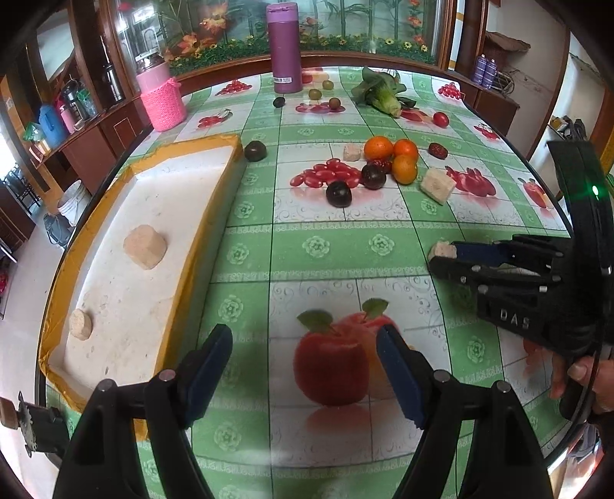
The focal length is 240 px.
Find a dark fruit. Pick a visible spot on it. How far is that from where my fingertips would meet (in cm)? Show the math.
Where the fingertips would meet: pixel (302, 325), depth ≈ 13.1 cm
Dark fruit: pixel (337, 193), depth ≈ 20.9 cm
Ahead = object depth - fingertip depth = 20.9 - 13.1 = 7.8 cm
Right of the fingertips ≈ 3.2 cm
Down from the fingertips ≈ -10.0 cm
Distance = sqrt(ahead^2 + right^2 + down^2) = sqrt(7.8^2 + 3.2^2 + (-10.0)^2) = 13.1 cm
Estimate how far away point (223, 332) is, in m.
0.103
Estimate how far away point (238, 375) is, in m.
0.146
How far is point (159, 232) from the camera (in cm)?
21.7
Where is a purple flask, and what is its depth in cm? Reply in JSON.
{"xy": [292, 80], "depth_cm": 38.2}
